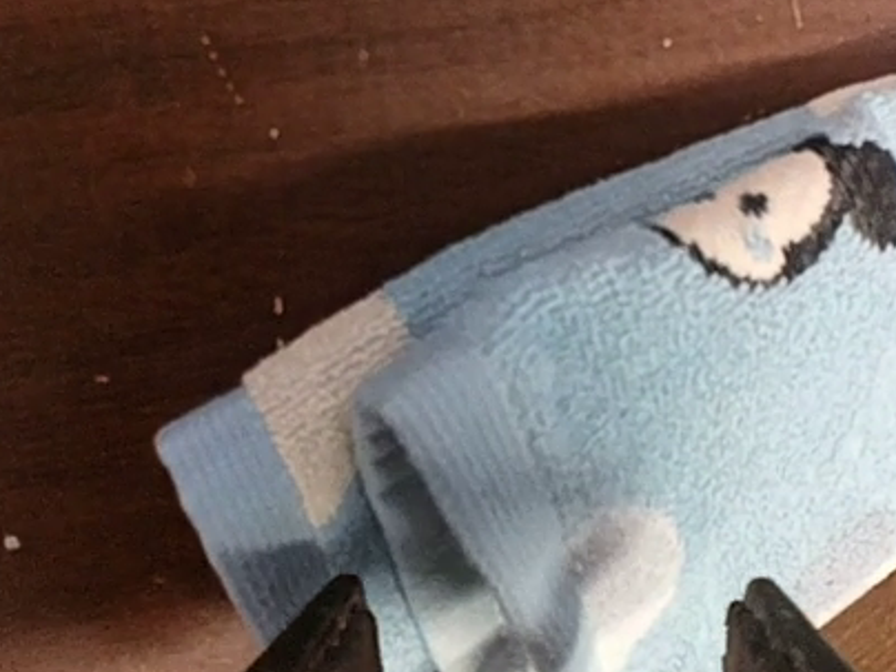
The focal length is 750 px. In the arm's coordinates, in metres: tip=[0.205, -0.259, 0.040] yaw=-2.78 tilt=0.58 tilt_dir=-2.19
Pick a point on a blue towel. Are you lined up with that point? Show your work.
Blue towel: pixel (764, 353)
Spot straight below the gripper: (542, 607)
Offset right in the image ≈ 0.039 m
Offset up in the image ≈ 0.032 m
Image right, in the arm's axes = (cos(yaw), sin(yaw)) = (cos(-2.78), sin(-2.78)) = (-0.935, -0.354)
Image up, in the arm's axes = (-sin(yaw), cos(yaw)) = (0.354, -0.935)
Move = offset right × image right + offset up × image up = 0.039 × (-0.935, -0.354) + 0.032 × (0.354, -0.935) = (-0.025, -0.044) m
Goal = tip + move = (0.205, -0.259) + (-0.025, -0.044) = (0.180, -0.303) m
Distance to move = √((-0.025)² + (-0.044)²) = 0.051 m
Lined up (within 0.02 m)? 0.051 ≥ 0.02, so no
